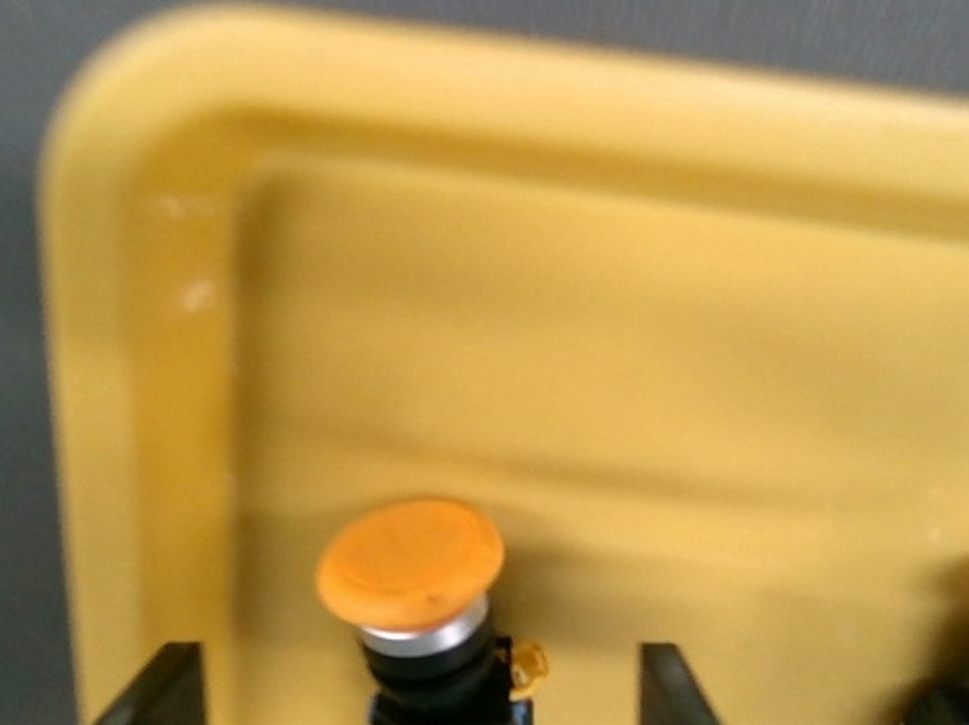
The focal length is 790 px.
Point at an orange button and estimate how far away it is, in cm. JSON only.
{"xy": [407, 566], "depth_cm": 16.2}
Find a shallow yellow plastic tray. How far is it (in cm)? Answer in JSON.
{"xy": [749, 342], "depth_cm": 16.6}
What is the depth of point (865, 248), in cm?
15.7
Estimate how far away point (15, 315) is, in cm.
17.9
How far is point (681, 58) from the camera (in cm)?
14.9
